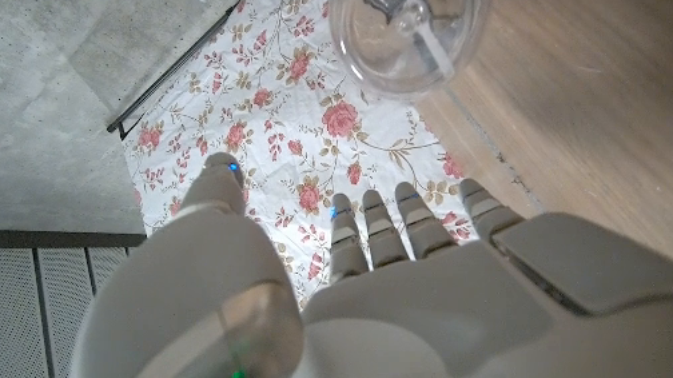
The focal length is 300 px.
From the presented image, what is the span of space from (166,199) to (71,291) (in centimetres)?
82.7

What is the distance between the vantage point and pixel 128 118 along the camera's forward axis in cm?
102.7

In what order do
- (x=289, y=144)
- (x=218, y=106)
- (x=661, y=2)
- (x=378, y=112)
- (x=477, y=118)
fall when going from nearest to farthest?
(x=661, y=2), (x=477, y=118), (x=378, y=112), (x=289, y=144), (x=218, y=106)

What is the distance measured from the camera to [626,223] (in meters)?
0.170

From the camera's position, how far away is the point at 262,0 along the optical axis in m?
0.819

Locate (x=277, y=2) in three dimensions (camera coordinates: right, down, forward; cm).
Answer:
(-16.1, -46.2, 80.2)

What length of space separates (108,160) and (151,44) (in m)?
0.533

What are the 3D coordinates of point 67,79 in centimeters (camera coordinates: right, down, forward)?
(-80.4, -30.0, 86.8)

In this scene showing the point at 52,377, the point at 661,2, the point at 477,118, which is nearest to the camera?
the point at 661,2

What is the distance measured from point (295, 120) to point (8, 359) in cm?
128.9

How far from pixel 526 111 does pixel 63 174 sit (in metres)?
1.495

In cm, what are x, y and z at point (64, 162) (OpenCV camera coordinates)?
(-101.2, -9.1, 107.9)

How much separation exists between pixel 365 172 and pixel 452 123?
0.266 m

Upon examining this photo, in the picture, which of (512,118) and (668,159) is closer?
(668,159)

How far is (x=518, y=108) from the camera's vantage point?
204 millimetres

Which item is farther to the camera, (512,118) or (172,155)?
(172,155)

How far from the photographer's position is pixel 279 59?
786 mm

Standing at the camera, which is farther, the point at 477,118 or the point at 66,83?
the point at 66,83

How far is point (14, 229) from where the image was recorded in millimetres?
1200

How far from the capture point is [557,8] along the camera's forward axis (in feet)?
0.402

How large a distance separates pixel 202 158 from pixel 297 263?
412 millimetres

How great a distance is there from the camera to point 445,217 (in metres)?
0.567

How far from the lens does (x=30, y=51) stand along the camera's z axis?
2.521ft
